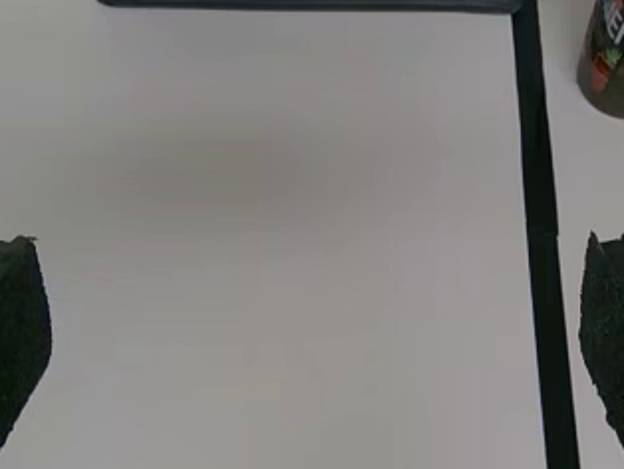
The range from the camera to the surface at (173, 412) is 43.8 cm.
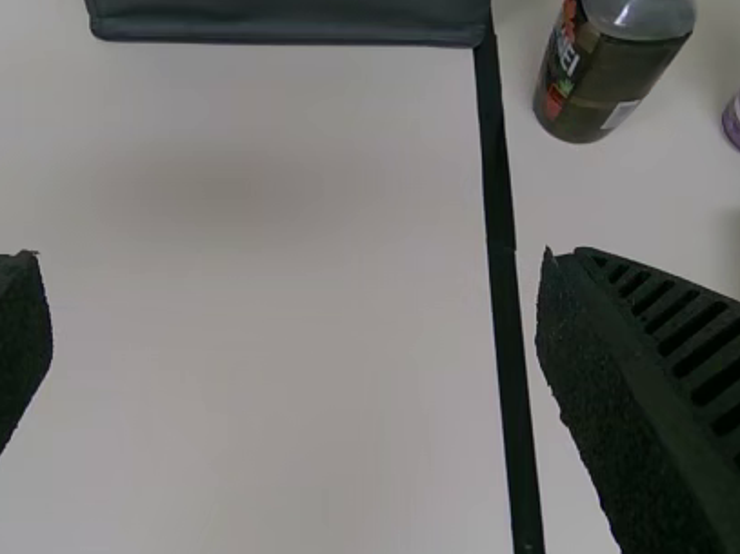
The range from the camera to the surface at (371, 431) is 43.3 cm.
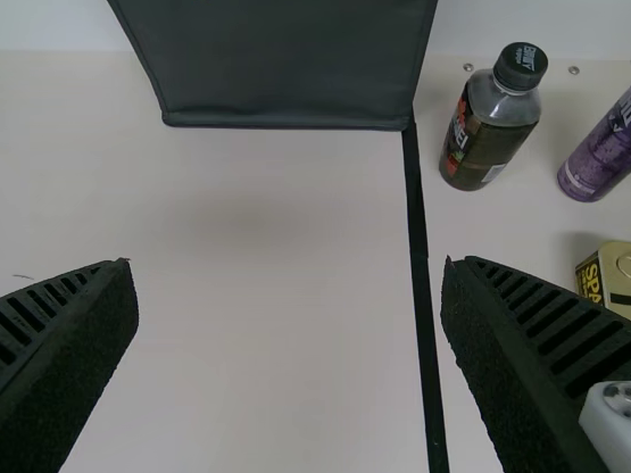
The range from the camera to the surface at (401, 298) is 45.4 cm.
